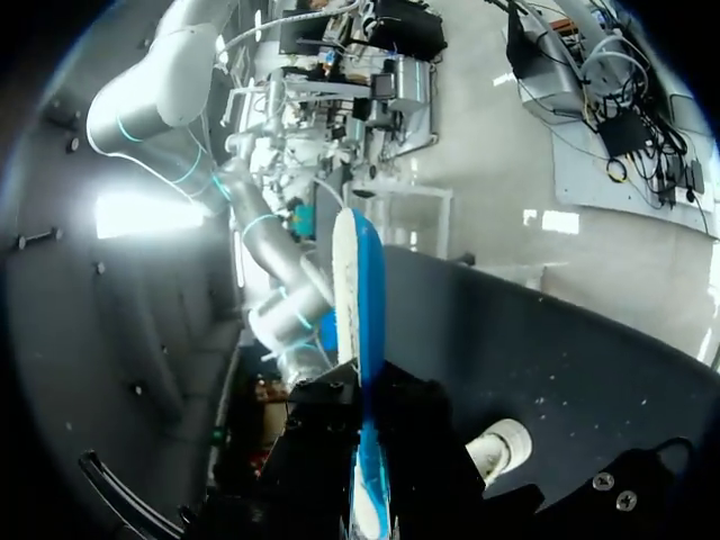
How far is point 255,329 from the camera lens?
1.304 ft

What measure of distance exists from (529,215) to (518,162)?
26.6cm

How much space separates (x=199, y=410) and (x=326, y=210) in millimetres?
3462

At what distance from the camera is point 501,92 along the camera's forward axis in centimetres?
82.0

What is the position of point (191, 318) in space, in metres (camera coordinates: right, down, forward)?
(-3.044, 0.738, 3.277)

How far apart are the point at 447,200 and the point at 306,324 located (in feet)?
4.24

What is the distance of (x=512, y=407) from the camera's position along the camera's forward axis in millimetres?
241

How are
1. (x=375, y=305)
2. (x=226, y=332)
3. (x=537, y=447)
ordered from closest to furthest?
(x=375, y=305) → (x=537, y=447) → (x=226, y=332)

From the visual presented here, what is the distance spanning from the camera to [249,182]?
0.43m

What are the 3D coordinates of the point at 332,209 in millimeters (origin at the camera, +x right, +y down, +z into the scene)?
(-213, -413, 1427)

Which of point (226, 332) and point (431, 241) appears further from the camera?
point (226, 332)

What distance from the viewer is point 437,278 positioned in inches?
16.52

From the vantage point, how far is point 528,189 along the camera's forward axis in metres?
0.85

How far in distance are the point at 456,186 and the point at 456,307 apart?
4.041 feet

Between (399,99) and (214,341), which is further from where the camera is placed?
(214,341)

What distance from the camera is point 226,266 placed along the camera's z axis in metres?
4.20

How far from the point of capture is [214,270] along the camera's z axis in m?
4.11

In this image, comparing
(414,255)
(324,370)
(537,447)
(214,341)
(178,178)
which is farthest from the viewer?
(214,341)

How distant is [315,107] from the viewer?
2931mm

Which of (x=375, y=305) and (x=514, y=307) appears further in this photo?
(x=514, y=307)

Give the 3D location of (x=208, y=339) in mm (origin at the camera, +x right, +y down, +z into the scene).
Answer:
(-3166, 1255, 3887)

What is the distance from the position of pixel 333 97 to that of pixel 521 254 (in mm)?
1756

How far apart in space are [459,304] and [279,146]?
194.3cm
